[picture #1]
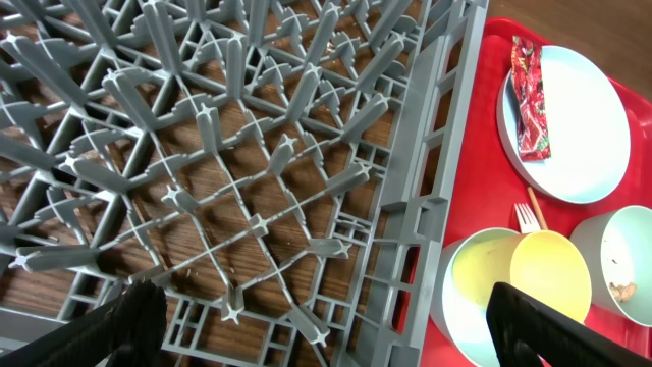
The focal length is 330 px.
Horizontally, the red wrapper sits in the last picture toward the right.
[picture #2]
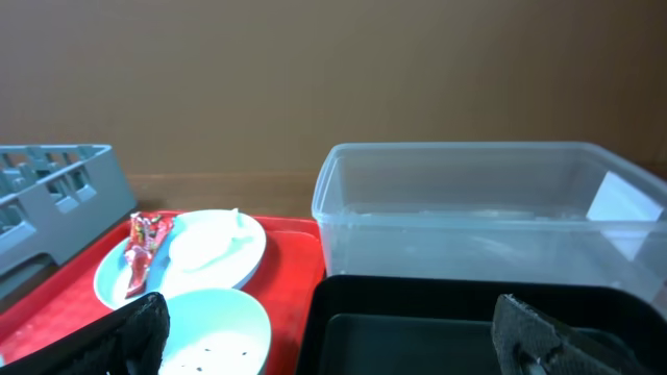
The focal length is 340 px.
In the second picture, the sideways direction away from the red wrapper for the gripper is right.
